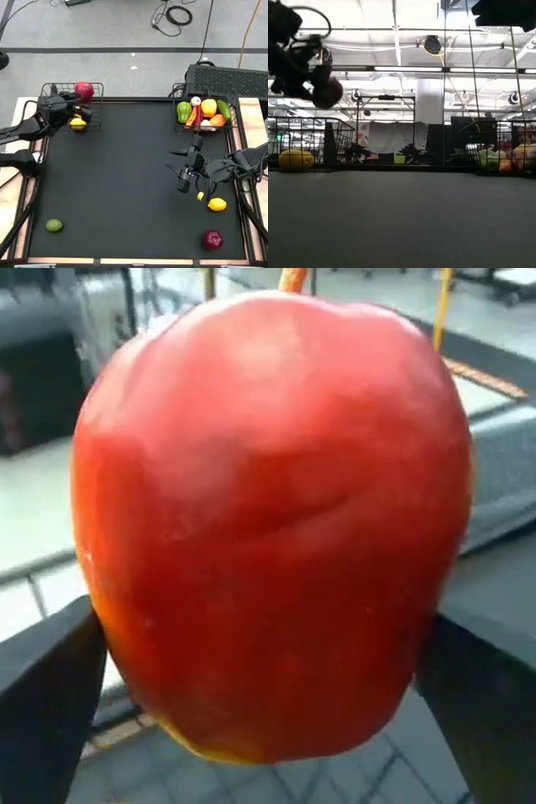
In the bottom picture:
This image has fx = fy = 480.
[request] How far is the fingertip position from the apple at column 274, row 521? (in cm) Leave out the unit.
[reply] 4.9
